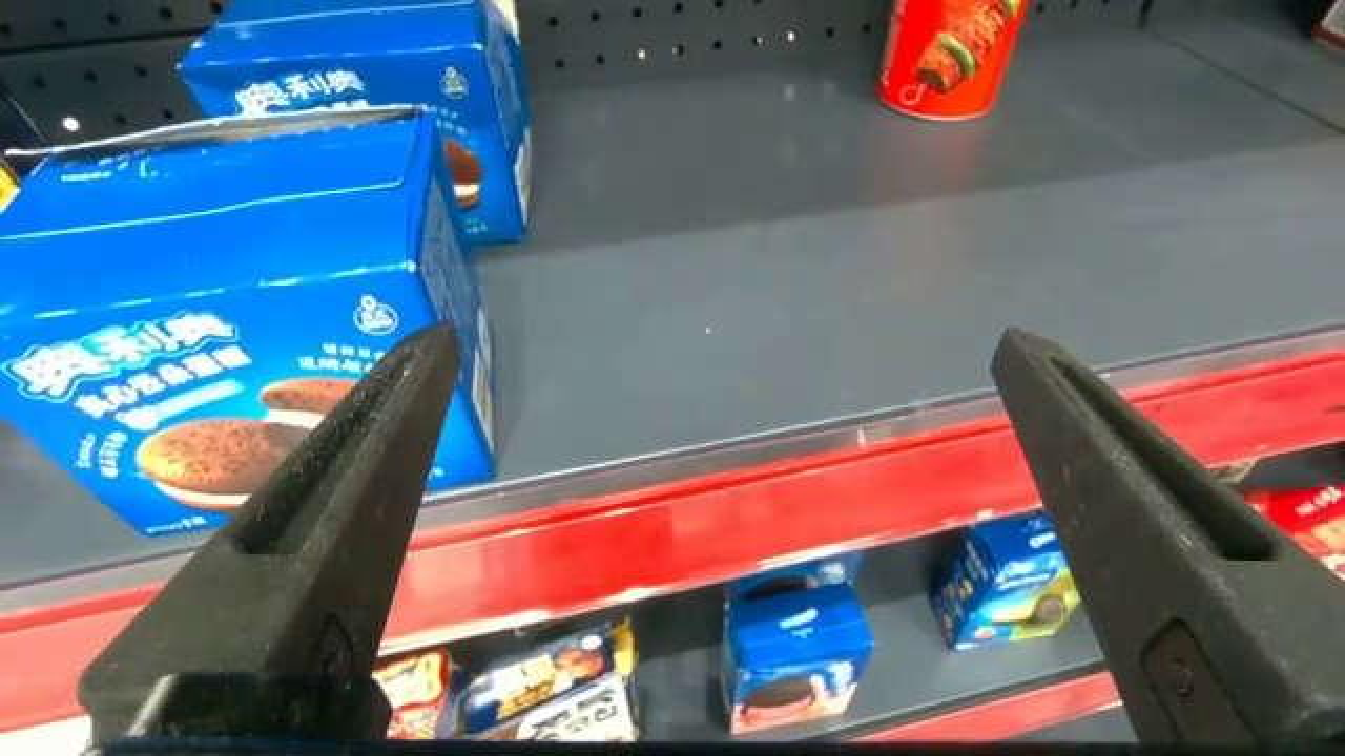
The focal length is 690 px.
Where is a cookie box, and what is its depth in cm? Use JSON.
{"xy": [291, 53], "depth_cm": 24.6}
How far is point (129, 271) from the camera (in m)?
0.16
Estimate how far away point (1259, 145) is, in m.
0.35
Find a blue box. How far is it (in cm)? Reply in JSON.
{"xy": [232, 261], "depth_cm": 15.8}
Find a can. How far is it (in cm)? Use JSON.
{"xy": [950, 34], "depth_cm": 34.1}
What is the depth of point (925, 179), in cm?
33.0
